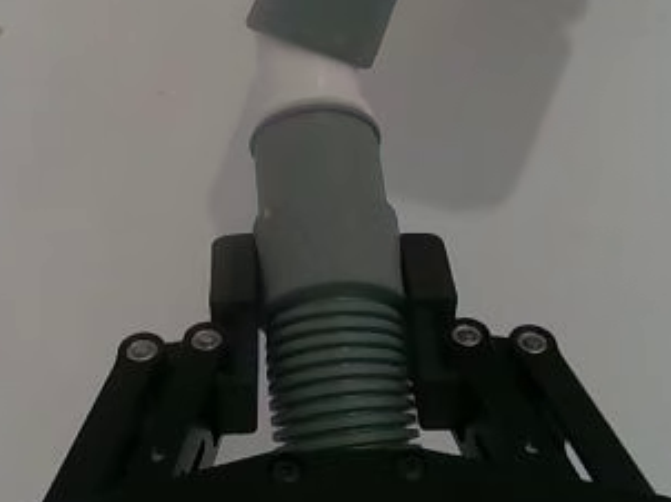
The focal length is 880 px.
How far away from the viewer does the point at <158, 83> sit?
256 mm
Based on this photo, what's the distance between the point at <5, 89> and the point at <158, 83>?
54 mm
By what amount is the point at <23, 23> deeper than the point at <332, 367>?
126 mm
depth check: the point at <243, 376> vs the point at <5, 89>, which is farther
the point at <5, 89>
Looking at this photo, what's the depth of the point at <565, 225>?
220 mm
does the camera sit more than 300 mm from the point at <427, 252>
Reply YES or NO.
NO
